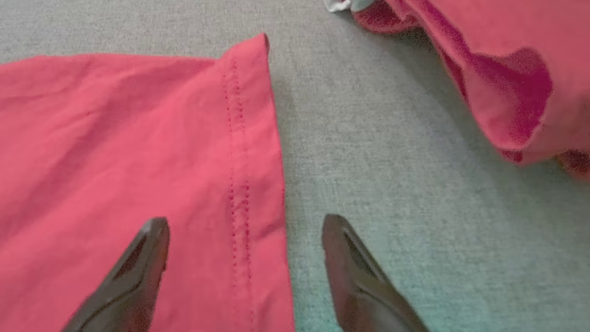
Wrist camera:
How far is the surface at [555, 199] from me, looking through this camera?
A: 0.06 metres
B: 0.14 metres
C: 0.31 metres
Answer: B
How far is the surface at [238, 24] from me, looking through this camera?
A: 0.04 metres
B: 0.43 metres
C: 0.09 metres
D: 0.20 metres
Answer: D
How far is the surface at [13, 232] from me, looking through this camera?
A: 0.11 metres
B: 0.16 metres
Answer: A
